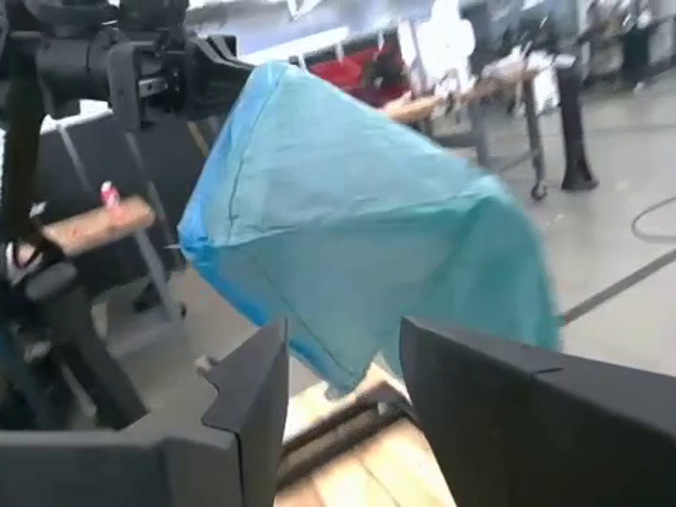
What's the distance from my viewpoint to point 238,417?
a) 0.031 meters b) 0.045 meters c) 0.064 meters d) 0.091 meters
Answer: c
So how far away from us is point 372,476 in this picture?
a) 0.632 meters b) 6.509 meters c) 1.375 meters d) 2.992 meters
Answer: a
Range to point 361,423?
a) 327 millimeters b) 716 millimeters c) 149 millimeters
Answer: b
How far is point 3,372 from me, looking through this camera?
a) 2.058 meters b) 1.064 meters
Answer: a
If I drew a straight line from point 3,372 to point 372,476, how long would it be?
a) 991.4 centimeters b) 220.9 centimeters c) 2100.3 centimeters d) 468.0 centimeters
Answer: b
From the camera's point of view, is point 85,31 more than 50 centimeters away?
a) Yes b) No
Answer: b
